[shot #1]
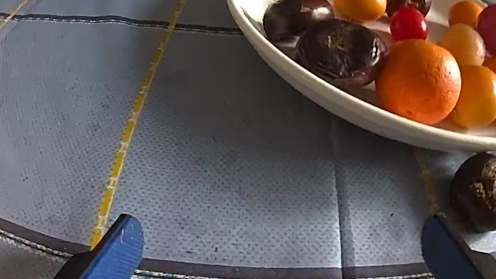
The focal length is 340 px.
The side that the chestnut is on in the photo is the right.
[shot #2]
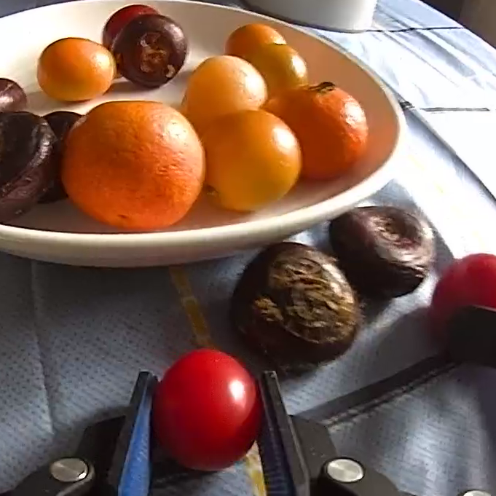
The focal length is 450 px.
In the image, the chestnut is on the left.
